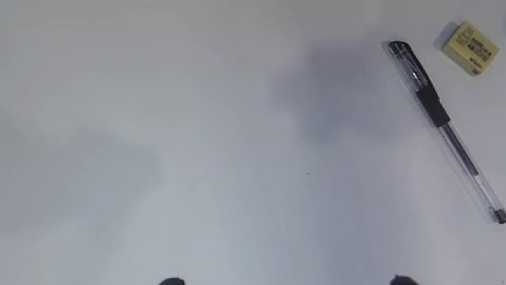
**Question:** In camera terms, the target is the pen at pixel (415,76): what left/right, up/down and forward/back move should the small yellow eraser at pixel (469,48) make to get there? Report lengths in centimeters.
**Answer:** 3.6 cm to the left, then 1.8 cm down, then 0.3 cm forward

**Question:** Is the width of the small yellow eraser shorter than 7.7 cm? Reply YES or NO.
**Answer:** YES

